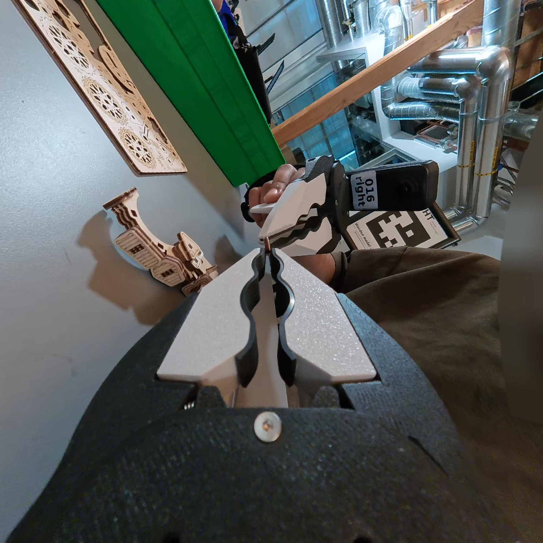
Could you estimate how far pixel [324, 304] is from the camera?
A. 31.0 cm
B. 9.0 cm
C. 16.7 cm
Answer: B.
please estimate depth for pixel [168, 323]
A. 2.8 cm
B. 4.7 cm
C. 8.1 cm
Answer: C.
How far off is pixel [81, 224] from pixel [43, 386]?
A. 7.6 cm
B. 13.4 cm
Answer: A.
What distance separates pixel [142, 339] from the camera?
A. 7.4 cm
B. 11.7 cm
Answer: A.
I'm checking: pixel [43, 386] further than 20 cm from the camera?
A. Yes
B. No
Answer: B.
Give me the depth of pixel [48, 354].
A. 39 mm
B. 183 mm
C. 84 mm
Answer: C.
